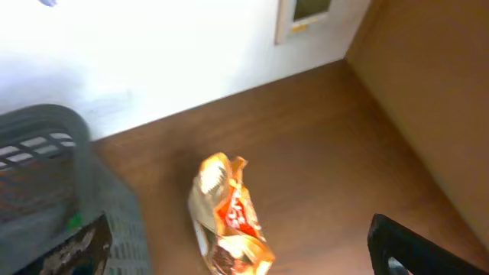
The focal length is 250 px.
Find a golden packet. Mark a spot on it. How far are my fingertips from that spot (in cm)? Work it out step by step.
Where the fingertips would meet: pixel (241, 227), depth: about 9.5 cm
Golden packet: pixel (237, 253), depth: about 33.2 cm
Forward = object depth - fingertip depth = 33.2 - 9.5 = 23.7 cm
Right of the fingertips: about -0.7 cm
Down from the fingertips: about 12.2 cm
Total distance = sqrt(forward^2 + right^2 + down^2) = sqrt(23.7^2 + (-0.7)^2 + 12.2^2) = 26.7 cm
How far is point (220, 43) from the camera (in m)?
0.480
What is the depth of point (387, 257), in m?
0.080
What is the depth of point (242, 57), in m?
0.537
